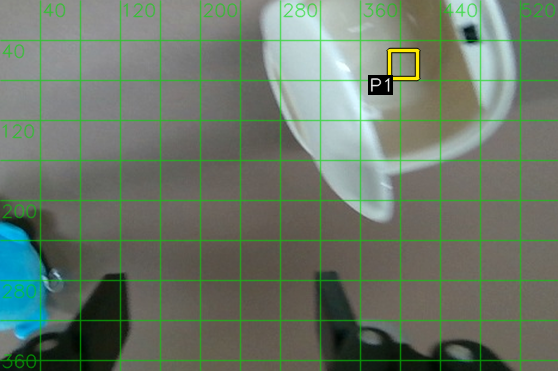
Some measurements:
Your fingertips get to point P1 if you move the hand 13.1 centimetres right, 6.9 centimetres up and 23.5 centimetres forward.
